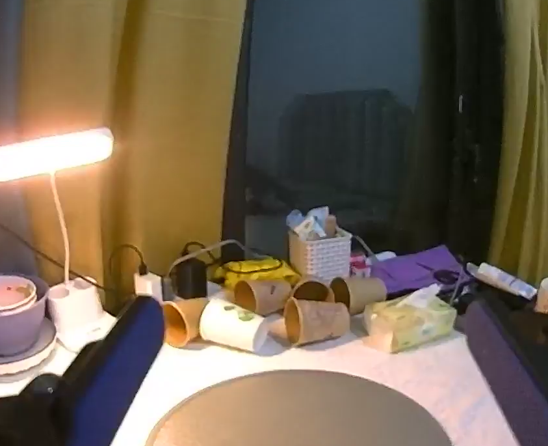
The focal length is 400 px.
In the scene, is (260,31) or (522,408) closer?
(522,408)

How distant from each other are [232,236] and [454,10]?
1041 millimetres

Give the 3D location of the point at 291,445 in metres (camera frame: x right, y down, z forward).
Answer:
(0.013, 0.233, 0.371)

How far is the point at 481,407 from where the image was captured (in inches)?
15.67

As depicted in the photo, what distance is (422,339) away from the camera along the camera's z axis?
55.0 cm

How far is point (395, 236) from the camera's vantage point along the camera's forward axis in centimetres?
124.1

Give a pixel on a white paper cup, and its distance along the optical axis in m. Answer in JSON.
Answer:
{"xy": [234, 326], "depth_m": 0.552}

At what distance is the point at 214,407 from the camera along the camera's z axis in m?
0.432

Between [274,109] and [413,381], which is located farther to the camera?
[274,109]

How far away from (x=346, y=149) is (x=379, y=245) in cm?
34.4

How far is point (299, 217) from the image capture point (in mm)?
762

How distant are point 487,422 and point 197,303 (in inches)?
17.30

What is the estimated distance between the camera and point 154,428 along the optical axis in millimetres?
385

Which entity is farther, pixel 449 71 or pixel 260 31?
pixel 449 71

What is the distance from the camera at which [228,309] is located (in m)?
0.569

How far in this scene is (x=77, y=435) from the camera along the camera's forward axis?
7.3 cm

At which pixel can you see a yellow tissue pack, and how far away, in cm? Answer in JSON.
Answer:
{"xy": [409, 323], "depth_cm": 54.2}

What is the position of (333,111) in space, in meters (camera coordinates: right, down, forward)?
(0.148, -0.282, 0.973)

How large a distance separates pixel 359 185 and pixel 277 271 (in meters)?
0.465

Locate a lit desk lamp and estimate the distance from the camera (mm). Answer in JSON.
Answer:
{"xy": [52, 157], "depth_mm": 405}
